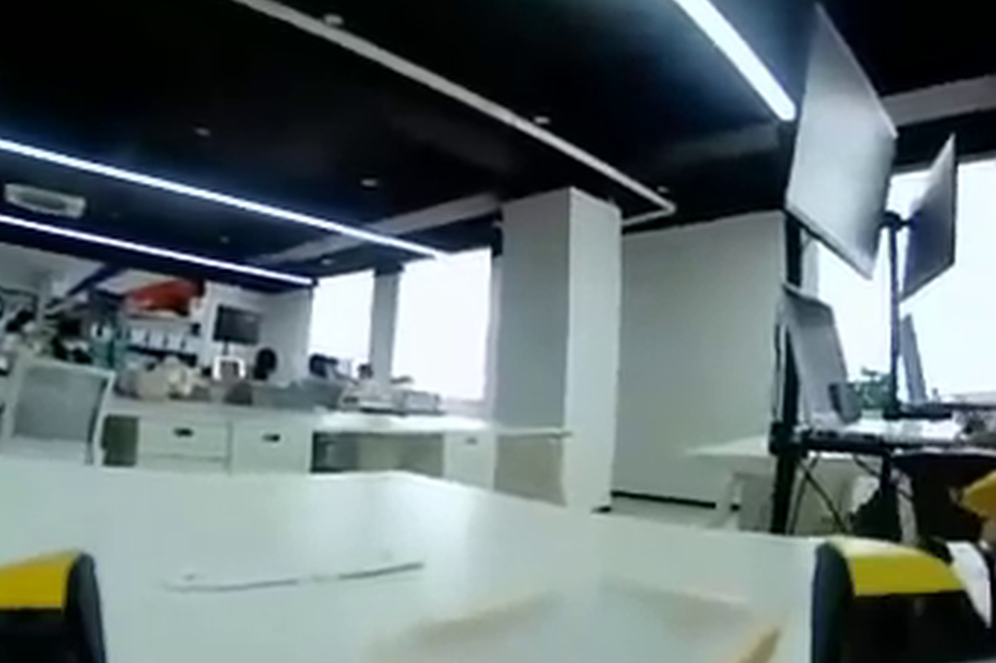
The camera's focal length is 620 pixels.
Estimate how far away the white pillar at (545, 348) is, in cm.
521.4
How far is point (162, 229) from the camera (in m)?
6.261
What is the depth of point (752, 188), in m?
4.920
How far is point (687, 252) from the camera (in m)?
5.460
